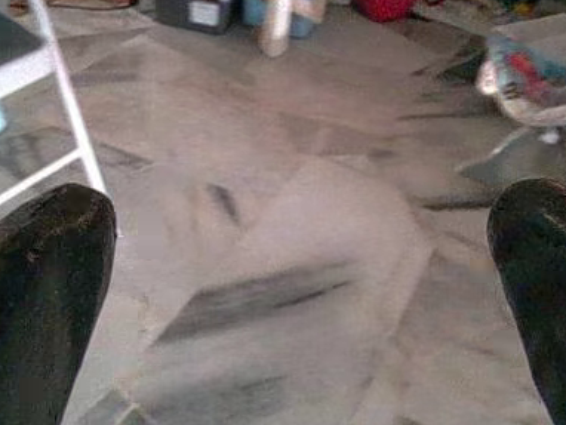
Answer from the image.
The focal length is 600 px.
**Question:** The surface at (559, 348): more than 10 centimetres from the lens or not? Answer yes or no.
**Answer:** no

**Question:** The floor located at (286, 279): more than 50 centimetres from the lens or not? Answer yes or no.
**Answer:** yes

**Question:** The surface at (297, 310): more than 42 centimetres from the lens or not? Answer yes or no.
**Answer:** yes

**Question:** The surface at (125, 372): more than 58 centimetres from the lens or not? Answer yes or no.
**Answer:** yes

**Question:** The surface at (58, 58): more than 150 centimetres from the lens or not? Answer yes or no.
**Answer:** no

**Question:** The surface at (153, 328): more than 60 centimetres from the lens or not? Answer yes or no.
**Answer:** yes

